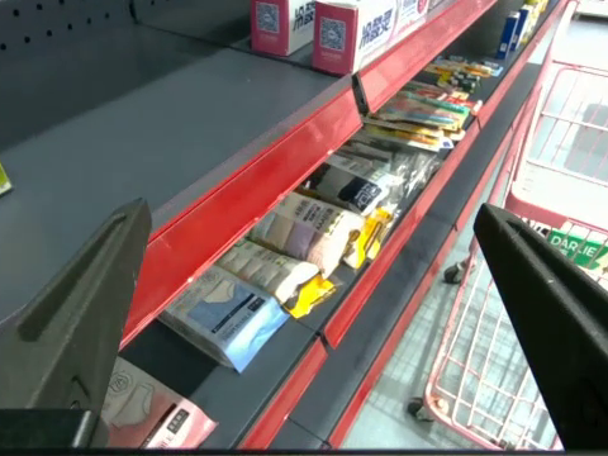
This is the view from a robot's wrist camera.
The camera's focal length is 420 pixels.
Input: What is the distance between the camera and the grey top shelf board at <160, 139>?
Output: 27.0 cm
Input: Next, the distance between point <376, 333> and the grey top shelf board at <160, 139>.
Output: 86.8 cm
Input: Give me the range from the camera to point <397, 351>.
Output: 114.1 cm
